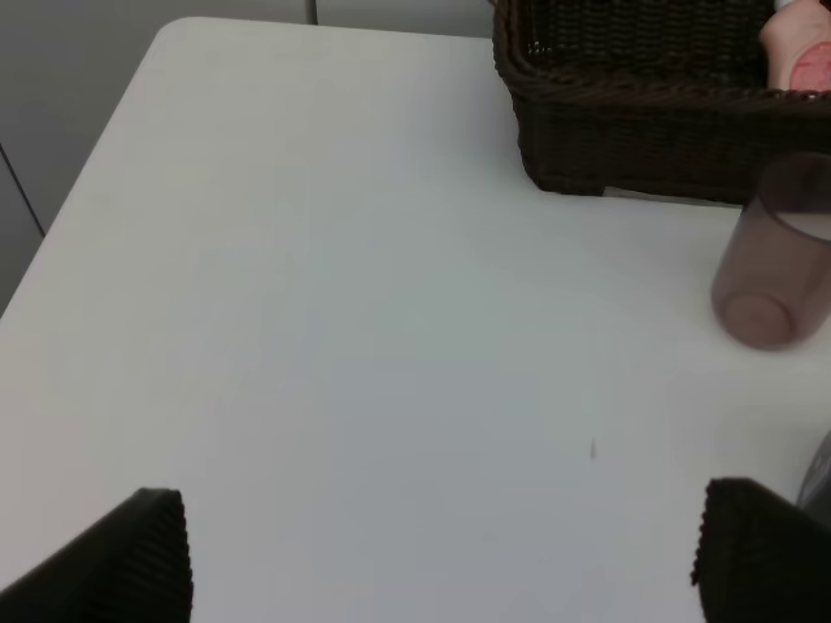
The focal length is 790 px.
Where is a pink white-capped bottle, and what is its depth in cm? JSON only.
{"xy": [795, 38], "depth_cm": 53.2}
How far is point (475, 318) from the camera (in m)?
0.47
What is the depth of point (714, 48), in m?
0.60
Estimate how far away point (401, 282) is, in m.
0.49
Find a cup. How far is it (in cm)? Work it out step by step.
Pixel: (771, 286)
Edge pixels: (771, 164), (771, 348)
Apparent size = 348 - 164 = 184 px
Physical size ≈ 10.6 cm
Distance from the camera = focal length × physical size / apparent size = 790 × 10.6 / 184 = 45.5 cm
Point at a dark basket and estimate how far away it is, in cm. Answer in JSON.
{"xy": [642, 96], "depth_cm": 44.7}
